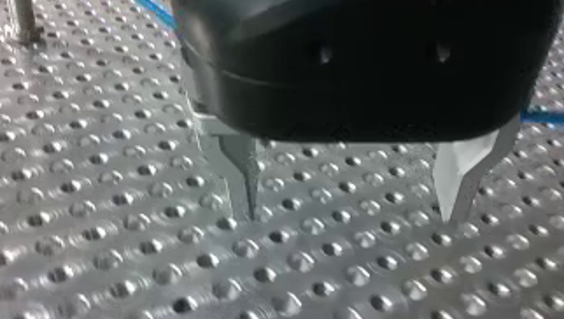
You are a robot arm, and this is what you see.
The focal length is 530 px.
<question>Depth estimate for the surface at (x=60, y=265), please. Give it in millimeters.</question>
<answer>171 mm</answer>
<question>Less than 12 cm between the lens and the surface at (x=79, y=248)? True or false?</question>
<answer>false</answer>
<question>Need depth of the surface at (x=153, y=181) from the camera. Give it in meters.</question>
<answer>0.211 m</answer>
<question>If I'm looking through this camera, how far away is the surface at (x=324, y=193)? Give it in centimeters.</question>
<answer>21.8 cm</answer>
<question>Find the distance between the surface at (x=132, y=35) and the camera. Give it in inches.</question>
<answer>12.7 in</answer>
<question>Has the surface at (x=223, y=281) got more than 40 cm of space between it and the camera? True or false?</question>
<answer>false</answer>
